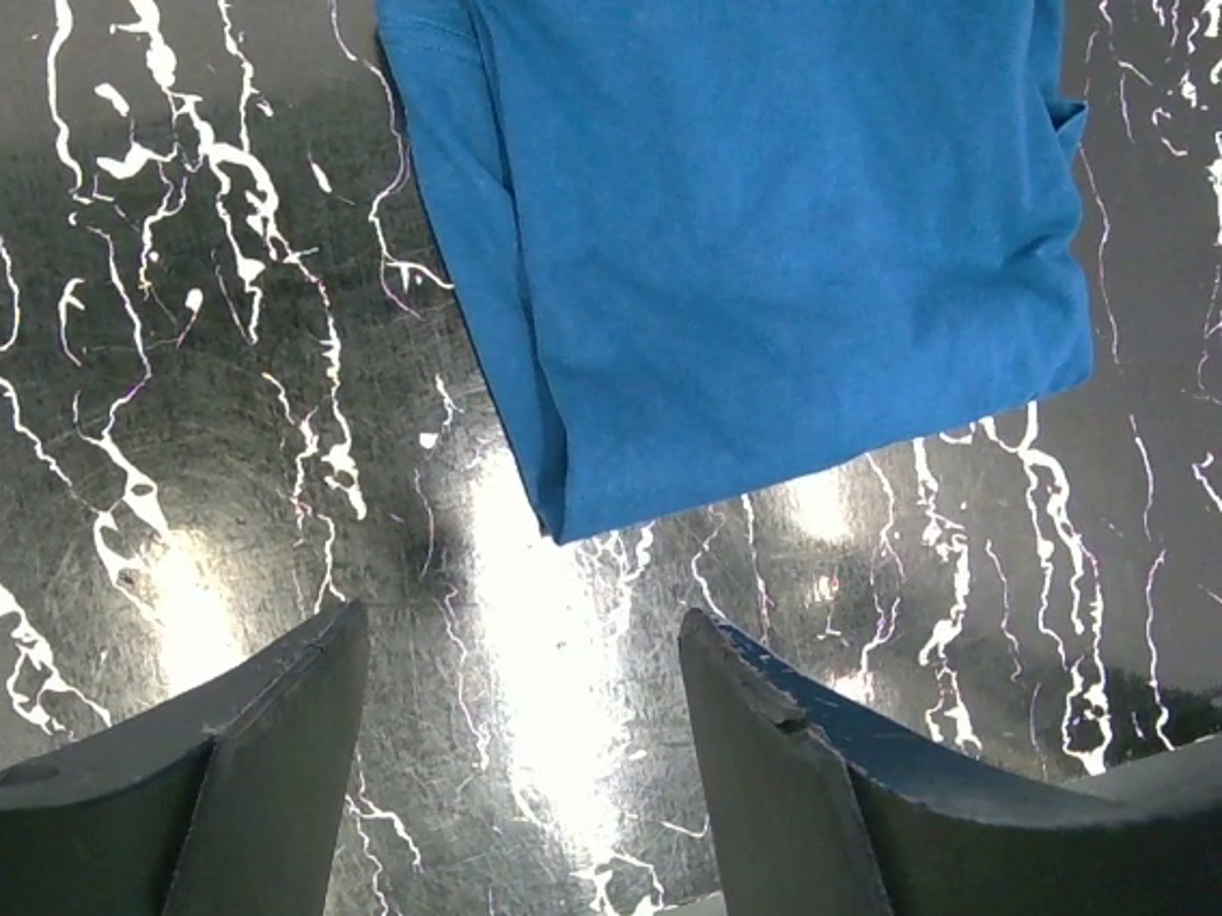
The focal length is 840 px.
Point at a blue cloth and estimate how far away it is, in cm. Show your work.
Pixel: (755, 238)
Edges: (453, 276), (1082, 114)
Apparent size = √((1082 − 453)² + (276 − 114)²) = 650 px
True size ≈ 24.2 cm
Depth = focal length × true size / apparent size = 840 × 24.2 / 650 = 31.3 cm
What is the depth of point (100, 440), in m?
0.277
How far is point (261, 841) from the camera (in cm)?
9.5
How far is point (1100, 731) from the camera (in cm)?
35.7
